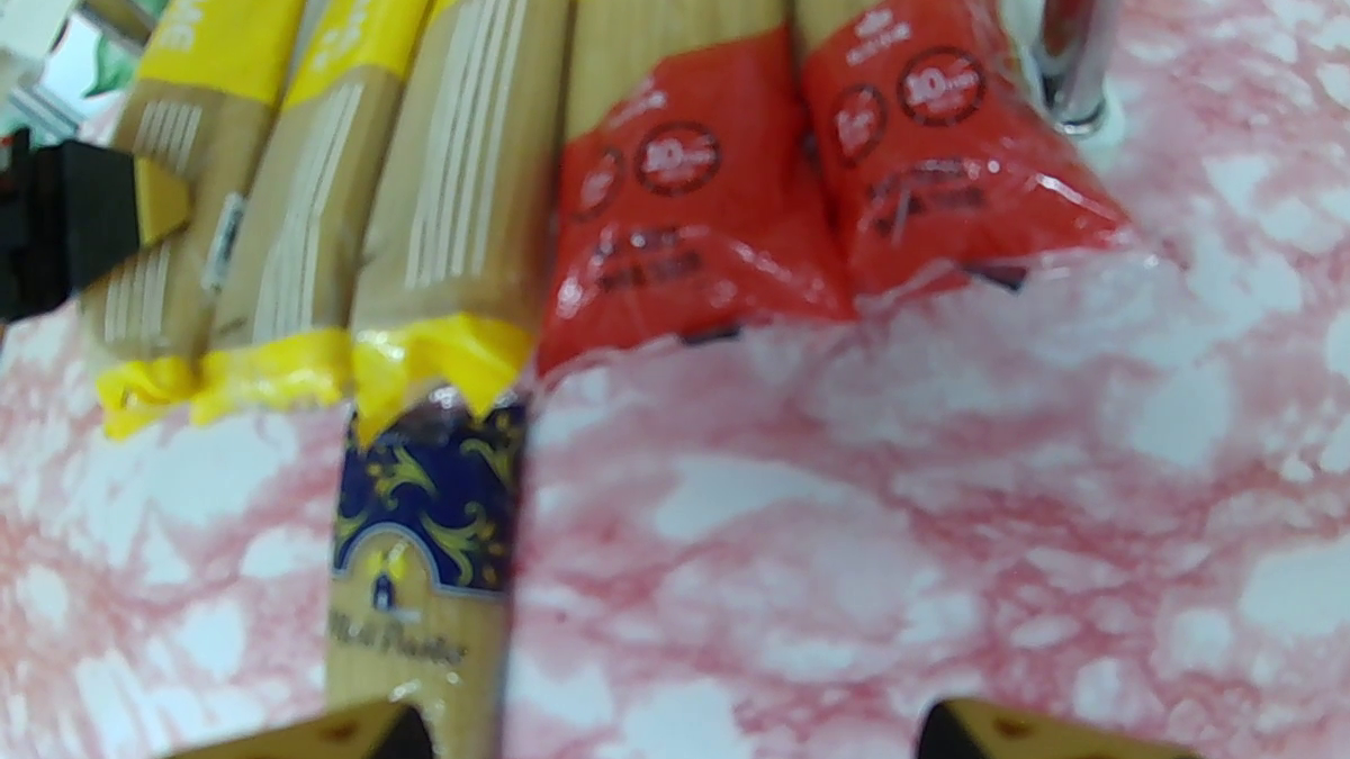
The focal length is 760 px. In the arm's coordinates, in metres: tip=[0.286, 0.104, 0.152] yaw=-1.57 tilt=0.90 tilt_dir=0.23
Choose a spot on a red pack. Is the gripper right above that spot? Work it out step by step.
Red pack: pixel (692, 209)
Going straight down, the gripper lands at: (817, 705)
Error right in the image ≈ -0.008 m
Error up in the image ≈ 0.112 m
Image right, in the arm's axes = (cos(yaw), sin(yaw)) = (cos(-1.57), sin(-1.57)) = (0.001, -1.000)
Image up, in the arm's axes = (-sin(yaw), cos(yaw)) = (1.000, 0.001)
Move = error right × image right + error up × image up = -0.008 × (0.001, -1.000) + 0.112 × (1.000, 0.001) = (0.112, 0.008) m
Target = tip + move = (0.286, 0.104) + (0.112, 0.008) = (0.398, 0.112) m
Distance to move = √(0.112² + 0.008²) = 0.112 m
Lined up (within 0.02 m)? 0.112 ≥ 0.02, so no
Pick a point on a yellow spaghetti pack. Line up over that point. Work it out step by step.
Yellow spaghetti pack: pixel (282, 314)
Going straight down, the gripper lands at: (817, 705)
Error right in the image ≈ -0.146 m
Error up in the image ≈ 0.115 m
Image right, in the arm's axes = (cos(yaw), sin(yaw)) = (cos(-1.57), sin(-1.57)) = (0.001, -1.000)
Image up, in the arm's axes = (-sin(yaw), cos(yaw)) = (1.000, 0.001)
Move = error right × image right + error up × image up = -0.146 × (0.001, -1.000) + 0.115 × (1.000, 0.001) = (0.115, 0.146) m
Target = tip + move = (0.286, 0.104) + (0.115, 0.146) = (0.401, 0.250) m
Distance to move = √(0.115² + 0.146²) = 0.186 m
Lined up already (within 0.02 m)? 0.186 ≥ 0.02, so no
